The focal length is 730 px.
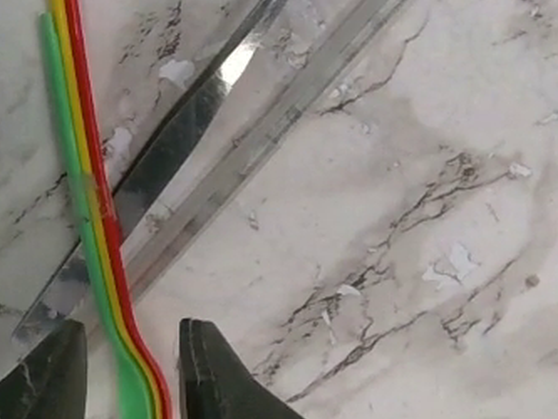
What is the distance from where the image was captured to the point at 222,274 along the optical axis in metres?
0.193

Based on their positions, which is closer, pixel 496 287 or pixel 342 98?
pixel 342 98

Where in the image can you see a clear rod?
[344,36]

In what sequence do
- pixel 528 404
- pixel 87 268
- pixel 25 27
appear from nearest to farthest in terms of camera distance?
pixel 25 27
pixel 87 268
pixel 528 404

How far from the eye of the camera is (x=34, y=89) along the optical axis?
16.3 centimetres

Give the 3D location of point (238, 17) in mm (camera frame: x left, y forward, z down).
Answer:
(10, 169, -44)

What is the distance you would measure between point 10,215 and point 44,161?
1.6cm

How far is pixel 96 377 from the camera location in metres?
0.195

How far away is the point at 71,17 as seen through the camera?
0.517ft

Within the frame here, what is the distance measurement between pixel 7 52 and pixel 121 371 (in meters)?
0.085

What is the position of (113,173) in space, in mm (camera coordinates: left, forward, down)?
(41, 176, -9)

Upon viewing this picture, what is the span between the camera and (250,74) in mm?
175

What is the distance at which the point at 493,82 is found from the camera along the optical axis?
19.1 cm

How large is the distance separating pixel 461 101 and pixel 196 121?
6.7 centimetres

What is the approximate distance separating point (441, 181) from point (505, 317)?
0.164 feet

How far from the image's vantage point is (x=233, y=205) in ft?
0.612

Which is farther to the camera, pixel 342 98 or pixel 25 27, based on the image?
pixel 342 98

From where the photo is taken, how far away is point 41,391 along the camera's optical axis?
0.096 meters
